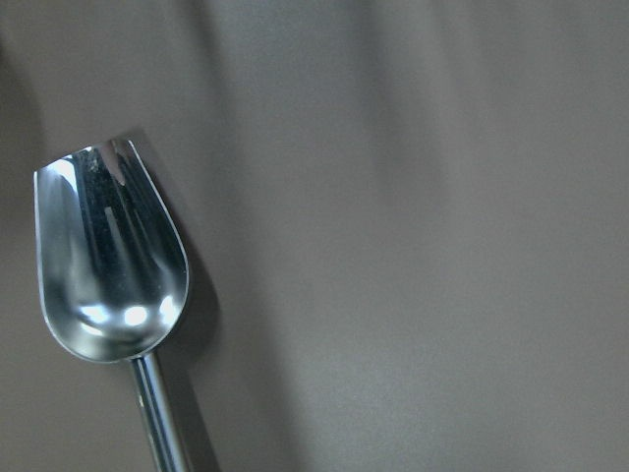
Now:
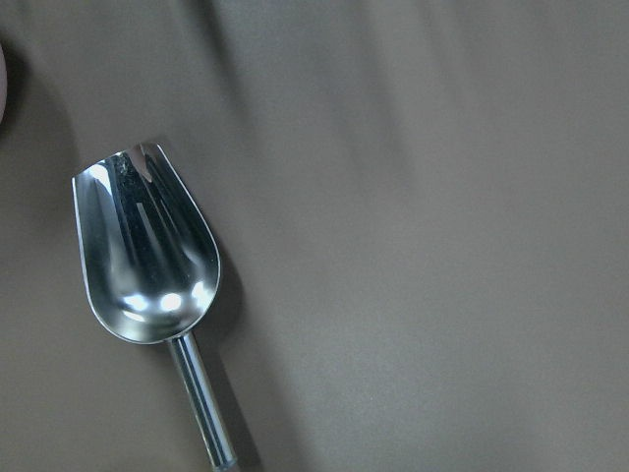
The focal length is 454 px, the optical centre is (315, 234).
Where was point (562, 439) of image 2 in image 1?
out of view
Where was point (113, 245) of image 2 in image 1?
[76, 249]
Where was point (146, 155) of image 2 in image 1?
[118, 154]
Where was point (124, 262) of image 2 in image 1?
[87, 268]
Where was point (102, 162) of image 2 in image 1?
[70, 158]
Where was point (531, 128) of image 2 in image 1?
[550, 142]
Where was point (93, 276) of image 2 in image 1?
[51, 283]
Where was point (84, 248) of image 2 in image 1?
[41, 250]
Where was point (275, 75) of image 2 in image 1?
[267, 69]
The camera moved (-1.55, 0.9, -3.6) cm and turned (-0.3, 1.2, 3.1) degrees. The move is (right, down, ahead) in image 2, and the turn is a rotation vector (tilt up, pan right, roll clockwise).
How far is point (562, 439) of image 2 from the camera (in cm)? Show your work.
Match in image 1: out of view, so can't triangulate
Depth ~ 36.0 cm
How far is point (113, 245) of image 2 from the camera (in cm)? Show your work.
Match in image 1: (76, 249)
Lens distortion: small
With the camera's turn undone = (76, 249) rotated by (0.3, -1.2, -3.1) degrees = (65, 260)
Parallax in x = 65 - 113 = -48 px
Pixels from centre = 65 - 315 = -250 px
Depth = (focal length * move right - pixels from centre * move ahead) / parallax = (454 * (-1.55) - (-250) * (-3.6)) / (-48) = (-703.7 - 900) / (-48) = -1603.7 / (-48) = 33.4 cm
